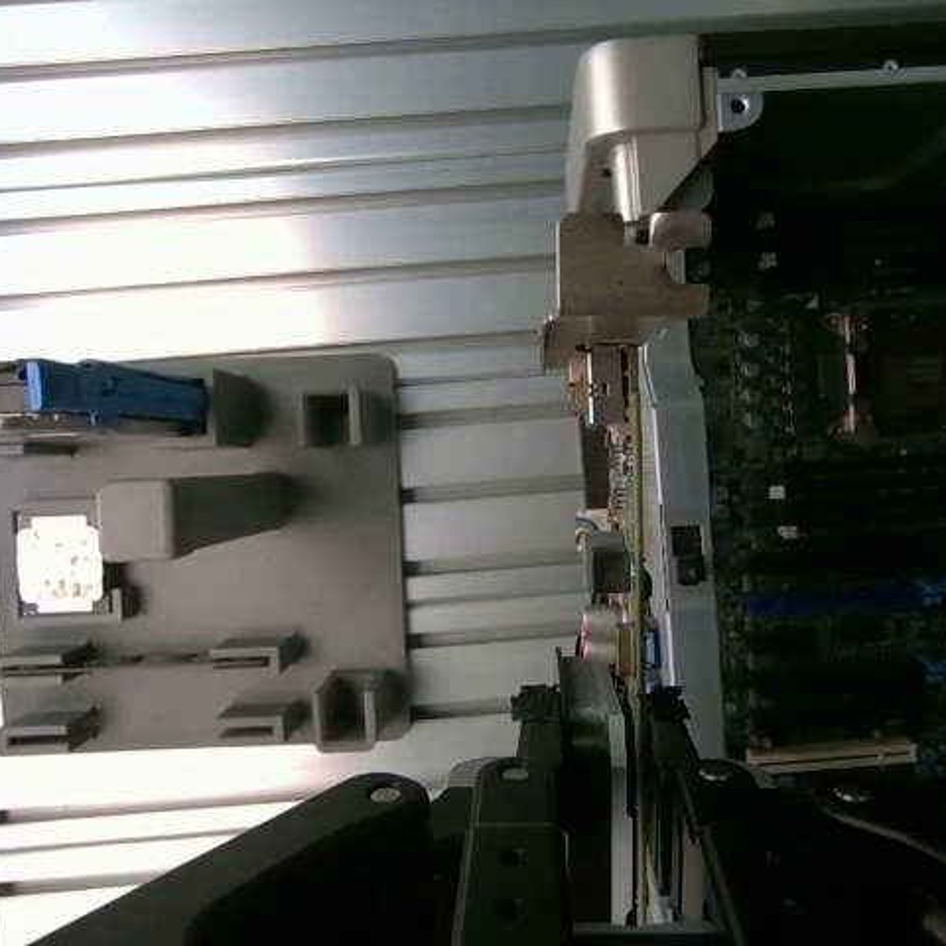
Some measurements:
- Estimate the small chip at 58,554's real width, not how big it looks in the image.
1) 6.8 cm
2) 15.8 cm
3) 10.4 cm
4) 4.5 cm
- 4)
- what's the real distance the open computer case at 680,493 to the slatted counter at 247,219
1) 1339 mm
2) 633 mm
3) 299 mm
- 3)
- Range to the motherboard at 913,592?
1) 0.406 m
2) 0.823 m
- 1)
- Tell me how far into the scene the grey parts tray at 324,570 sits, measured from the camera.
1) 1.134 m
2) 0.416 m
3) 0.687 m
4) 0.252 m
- 2)
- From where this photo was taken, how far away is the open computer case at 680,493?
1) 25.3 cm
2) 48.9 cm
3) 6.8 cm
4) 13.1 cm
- 1)
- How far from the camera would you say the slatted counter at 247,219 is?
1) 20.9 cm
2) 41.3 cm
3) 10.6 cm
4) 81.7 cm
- 2)
